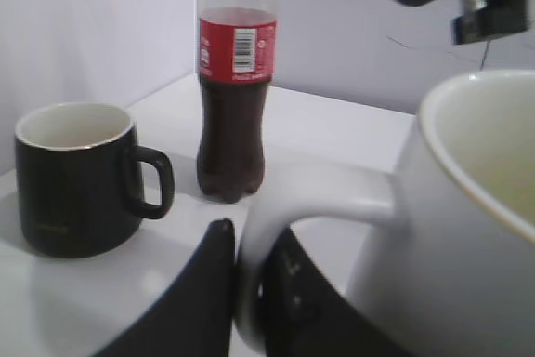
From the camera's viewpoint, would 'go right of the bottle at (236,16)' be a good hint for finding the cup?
no
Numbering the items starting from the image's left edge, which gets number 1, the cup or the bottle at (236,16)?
the cup
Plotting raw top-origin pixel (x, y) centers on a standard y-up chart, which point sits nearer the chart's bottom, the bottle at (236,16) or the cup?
the bottle
